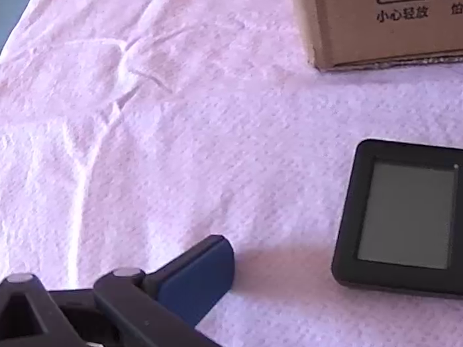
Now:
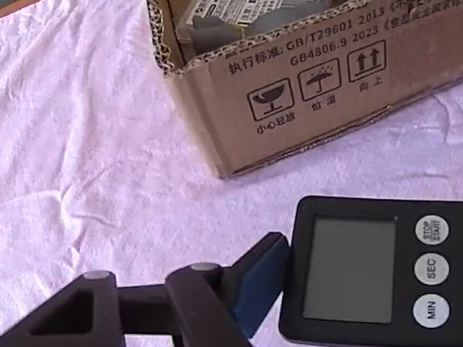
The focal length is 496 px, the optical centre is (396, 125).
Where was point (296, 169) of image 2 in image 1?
[411, 82]
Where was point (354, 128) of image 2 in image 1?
out of view
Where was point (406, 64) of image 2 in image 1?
out of view
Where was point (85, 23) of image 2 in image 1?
out of view
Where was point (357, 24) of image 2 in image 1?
out of view
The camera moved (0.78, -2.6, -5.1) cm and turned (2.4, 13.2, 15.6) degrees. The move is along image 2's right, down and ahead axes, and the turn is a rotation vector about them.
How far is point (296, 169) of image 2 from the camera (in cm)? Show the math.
Same point in image 1: (411, 82)
Lens distortion: small
With the camera's turn undone = (411, 82) rotated by (-2.4, -13.2, -15.6) degrees = (287, 115)
Shift in y = 115 − 169 = -54 px
Pixels from centre = 115 − 125 = -10 px
Depth = (focal length × move down − pixels from centre × move ahead) / shift = (496 × (-2.6) − (-10) × (-5.1)) / (-54) = (-1289.6 − 51) / (-54) = -1340.6 / (-54) = 24.8 cm
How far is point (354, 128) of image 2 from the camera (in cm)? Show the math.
Same point in image 1: out of view, so can't triangulate
Depth ≈ 25.9 cm
